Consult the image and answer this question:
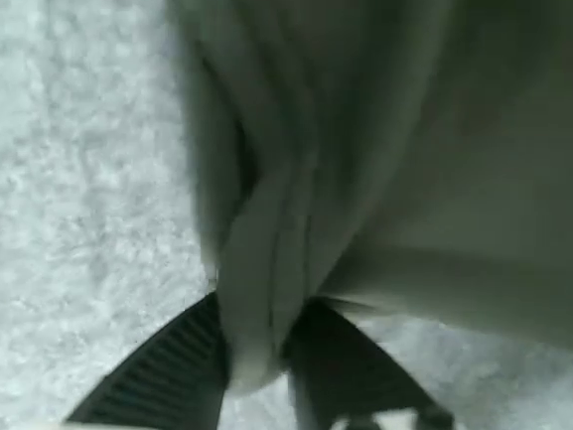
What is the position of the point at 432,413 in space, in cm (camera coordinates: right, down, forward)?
(2.5, 3.4, 7.8)

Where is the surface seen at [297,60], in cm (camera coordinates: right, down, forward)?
(0.2, -3.4, 9.9)

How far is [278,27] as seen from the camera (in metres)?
0.094

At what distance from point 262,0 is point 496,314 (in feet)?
0.375

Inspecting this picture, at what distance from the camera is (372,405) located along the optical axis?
0.083 metres

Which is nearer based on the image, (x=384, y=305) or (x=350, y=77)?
(x=350, y=77)

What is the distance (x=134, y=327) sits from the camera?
0.475 feet

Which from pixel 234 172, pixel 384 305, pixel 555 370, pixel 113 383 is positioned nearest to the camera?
pixel 113 383

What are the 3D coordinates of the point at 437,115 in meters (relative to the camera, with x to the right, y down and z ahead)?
(0.036, -0.024, 0.108)

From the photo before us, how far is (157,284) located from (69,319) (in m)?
0.032

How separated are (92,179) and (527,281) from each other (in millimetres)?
128

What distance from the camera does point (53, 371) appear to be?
15.3 cm

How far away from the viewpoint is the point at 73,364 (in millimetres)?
152

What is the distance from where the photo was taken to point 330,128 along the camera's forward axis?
10.9 centimetres

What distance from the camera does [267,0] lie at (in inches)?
3.57

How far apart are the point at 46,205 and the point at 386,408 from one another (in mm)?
96

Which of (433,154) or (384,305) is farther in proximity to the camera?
(384,305)

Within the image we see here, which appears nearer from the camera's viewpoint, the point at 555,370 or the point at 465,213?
the point at 465,213

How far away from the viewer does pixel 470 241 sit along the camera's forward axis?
0.131 metres

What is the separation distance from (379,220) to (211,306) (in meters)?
0.051

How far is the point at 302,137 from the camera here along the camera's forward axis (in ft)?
0.356

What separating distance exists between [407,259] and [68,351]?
0.114m

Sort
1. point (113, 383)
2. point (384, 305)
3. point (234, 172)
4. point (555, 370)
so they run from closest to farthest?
point (113, 383) → point (234, 172) → point (384, 305) → point (555, 370)
